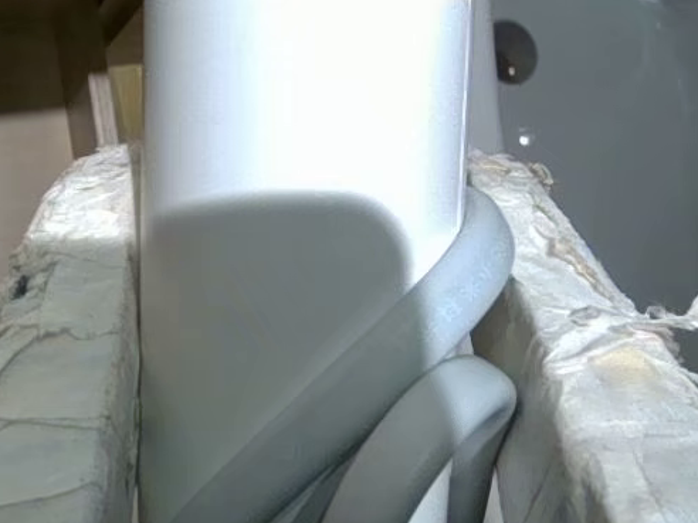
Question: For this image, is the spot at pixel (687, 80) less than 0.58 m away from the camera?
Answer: no

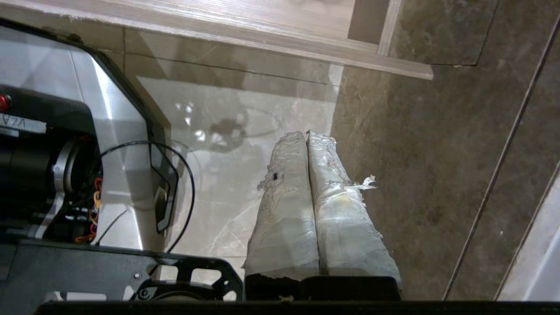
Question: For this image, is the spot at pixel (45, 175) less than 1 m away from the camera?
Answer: yes

